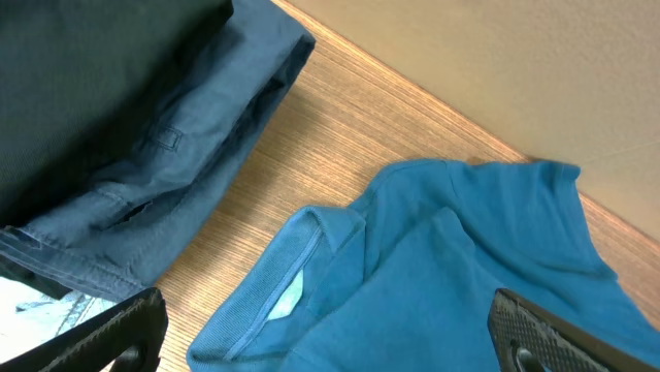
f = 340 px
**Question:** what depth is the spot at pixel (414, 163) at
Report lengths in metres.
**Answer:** Its depth is about 0.367 m.

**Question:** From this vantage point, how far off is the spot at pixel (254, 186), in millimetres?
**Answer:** Close to 314 mm.

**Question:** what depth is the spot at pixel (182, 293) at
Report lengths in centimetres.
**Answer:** Approximately 27.3 cm.

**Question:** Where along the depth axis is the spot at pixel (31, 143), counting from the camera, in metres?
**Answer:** Roughly 0.159 m from the viewpoint.

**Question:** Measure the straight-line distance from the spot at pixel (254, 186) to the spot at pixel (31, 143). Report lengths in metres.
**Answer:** They're about 0.172 m apart.

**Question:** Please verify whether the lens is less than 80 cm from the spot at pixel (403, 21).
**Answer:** Yes.

